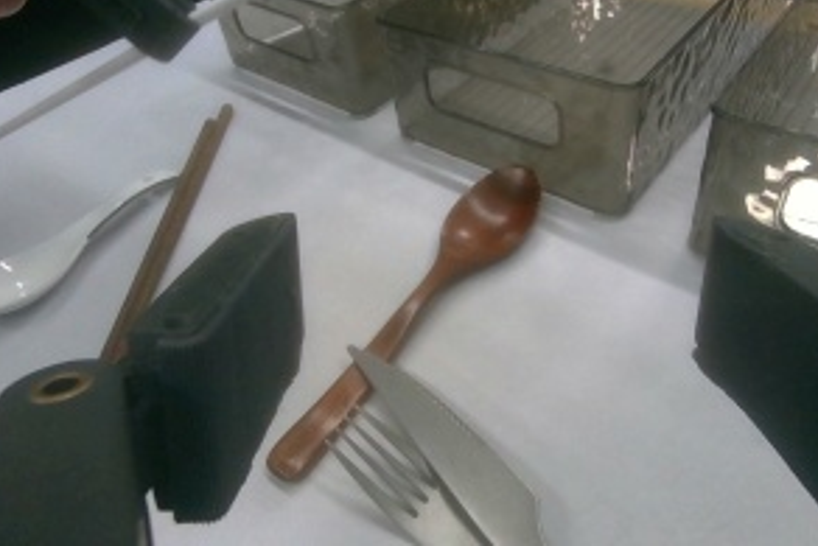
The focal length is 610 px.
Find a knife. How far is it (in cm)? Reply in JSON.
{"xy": [491, 497], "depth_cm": 20.2}
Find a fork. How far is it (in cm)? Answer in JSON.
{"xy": [399, 480], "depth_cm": 21.6}
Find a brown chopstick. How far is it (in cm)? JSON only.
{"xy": [158, 253], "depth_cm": 31.7}
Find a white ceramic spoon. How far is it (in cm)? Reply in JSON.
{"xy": [1, 287], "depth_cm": 31.2}
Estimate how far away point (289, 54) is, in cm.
40.7
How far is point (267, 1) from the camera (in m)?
0.39
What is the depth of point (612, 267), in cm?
28.2
